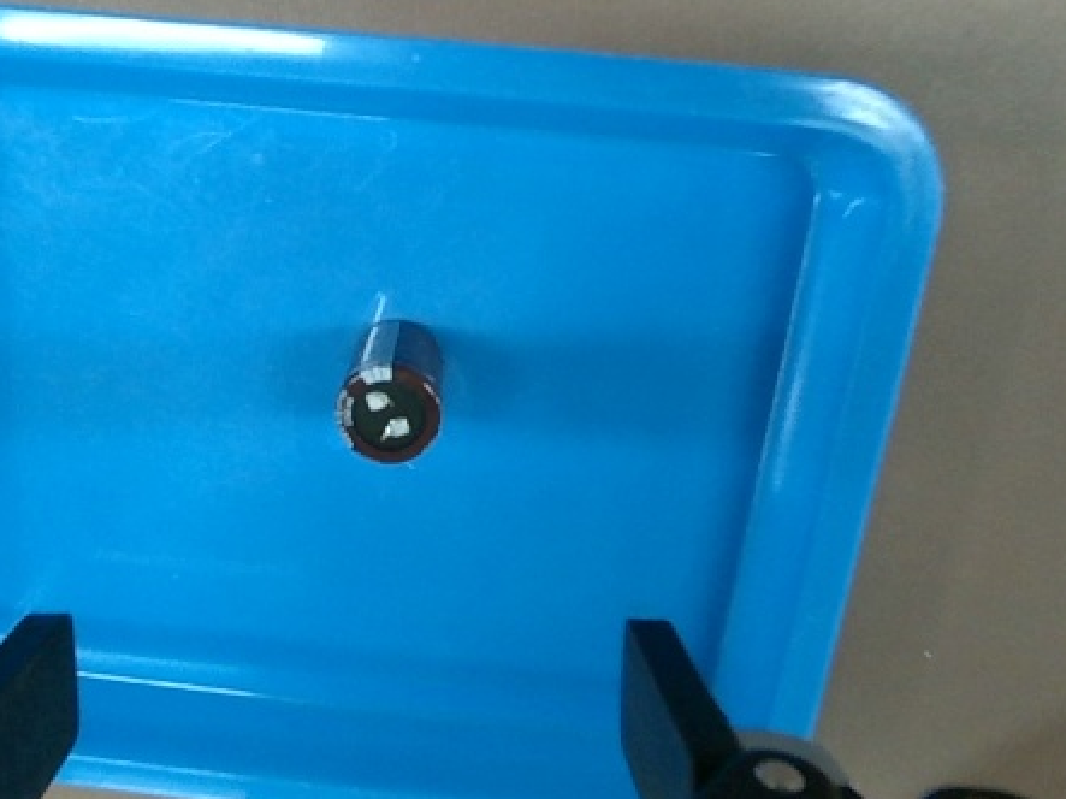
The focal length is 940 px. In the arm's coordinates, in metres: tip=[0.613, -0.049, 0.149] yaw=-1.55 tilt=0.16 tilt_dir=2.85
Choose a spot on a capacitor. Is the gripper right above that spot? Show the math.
Capacitor: pixel (393, 398)
Spot straight below the gripper: (389, 446)
Gap right in the image: about 0.001 m
Gap up in the image: about 0.015 m
Image right, in the arm's axes = (cos(yaw), sin(yaw)) = (cos(-1.55), sin(-1.55)) = (0.021, -1.000)
Image up, in the arm's axes = (-sin(yaw), cos(yaw)) = (1.000, 0.021)
Move = gap right * image right + gap up * image up = 0.001 * (0.021, -1.000) + 0.015 * (1.000, 0.021) = (0.015, -0.001) m
Goal = tip + move = (0.613, -0.049) + (0.015, -0.001) = (0.628, -0.050) m
Distance to move = sqrt(0.015^2 + (-0.001)^2) = 0.015 m
Lined up (within 0.02 m)? 0.015 < 0.02, so yes
